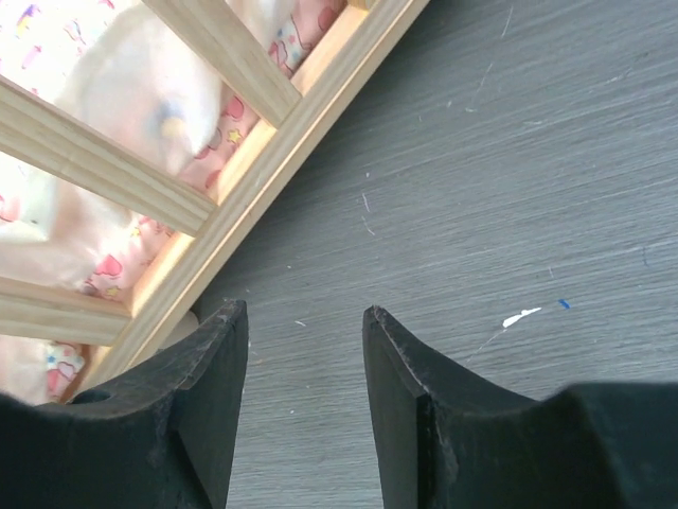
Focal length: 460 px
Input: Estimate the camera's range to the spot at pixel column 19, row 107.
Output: 0.178 m
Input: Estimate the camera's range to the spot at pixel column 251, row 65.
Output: 0.242 m
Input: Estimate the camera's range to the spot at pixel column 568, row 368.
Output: 0.301 m
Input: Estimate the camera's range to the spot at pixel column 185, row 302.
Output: 0.310 m
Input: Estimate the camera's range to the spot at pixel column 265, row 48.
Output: 0.255 m
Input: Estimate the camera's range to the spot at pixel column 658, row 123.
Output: 0.317 m
